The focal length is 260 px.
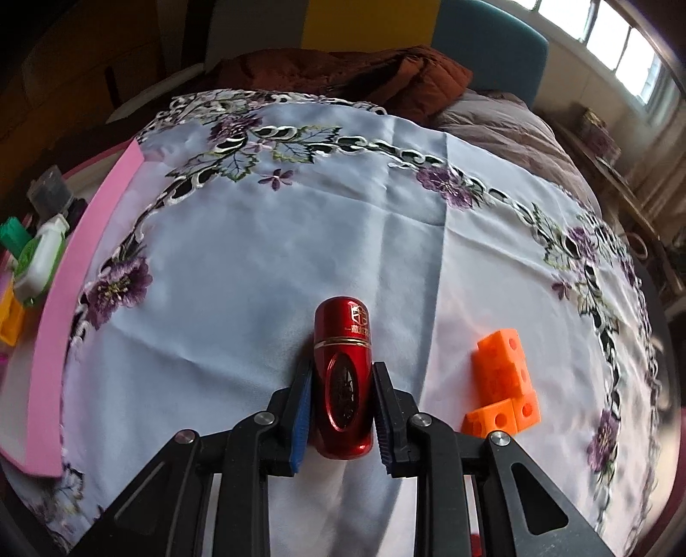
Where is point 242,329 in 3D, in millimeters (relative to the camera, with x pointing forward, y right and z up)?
(127, -50, -15)

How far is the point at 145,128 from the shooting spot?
234 millimetres

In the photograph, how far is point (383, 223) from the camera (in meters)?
0.17

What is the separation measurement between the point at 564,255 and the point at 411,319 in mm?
208

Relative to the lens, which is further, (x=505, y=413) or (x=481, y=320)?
(x=481, y=320)

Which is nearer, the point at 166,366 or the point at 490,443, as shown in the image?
the point at 490,443

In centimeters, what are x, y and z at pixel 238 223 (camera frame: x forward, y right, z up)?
(15.8, -6.7, 5.0)

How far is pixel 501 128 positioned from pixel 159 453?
0.58m

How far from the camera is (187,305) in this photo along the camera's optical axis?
0.13 m

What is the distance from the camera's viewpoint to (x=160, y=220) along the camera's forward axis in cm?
15.2

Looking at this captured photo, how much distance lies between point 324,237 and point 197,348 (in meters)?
0.10

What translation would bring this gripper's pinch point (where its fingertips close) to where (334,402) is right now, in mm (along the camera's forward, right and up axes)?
(-31, -4, -4)

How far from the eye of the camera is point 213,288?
13.5 cm

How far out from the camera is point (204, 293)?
5.23 inches

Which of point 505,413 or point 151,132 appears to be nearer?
point 505,413

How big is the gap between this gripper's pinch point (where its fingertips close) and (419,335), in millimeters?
47

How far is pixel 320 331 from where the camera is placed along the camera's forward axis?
0.11m

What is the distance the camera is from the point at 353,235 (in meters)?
0.17

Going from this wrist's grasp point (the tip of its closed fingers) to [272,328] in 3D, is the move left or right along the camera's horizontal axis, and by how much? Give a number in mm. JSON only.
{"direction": "left", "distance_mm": 36}

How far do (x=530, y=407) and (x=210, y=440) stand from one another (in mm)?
149

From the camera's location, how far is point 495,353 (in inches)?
4.94

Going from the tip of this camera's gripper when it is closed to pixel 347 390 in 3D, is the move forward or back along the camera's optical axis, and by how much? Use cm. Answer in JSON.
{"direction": "back", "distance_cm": 3.0}

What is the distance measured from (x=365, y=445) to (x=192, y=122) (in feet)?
1.20

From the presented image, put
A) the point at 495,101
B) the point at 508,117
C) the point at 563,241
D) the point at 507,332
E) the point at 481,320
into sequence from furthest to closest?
1. the point at 495,101
2. the point at 508,117
3. the point at 563,241
4. the point at 481,320
5. the point at 507,332

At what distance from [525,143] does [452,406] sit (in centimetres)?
48.6

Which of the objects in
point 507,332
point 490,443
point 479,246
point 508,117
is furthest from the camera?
point 508,117

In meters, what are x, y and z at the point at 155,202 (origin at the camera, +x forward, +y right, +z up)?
(0.162, -0.148, 0.078)
